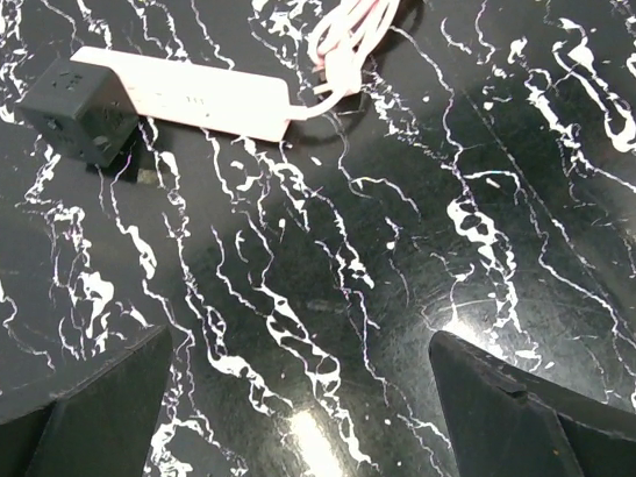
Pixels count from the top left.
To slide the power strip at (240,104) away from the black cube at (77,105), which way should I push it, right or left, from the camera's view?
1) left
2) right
2
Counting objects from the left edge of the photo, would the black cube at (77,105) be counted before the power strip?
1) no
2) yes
2
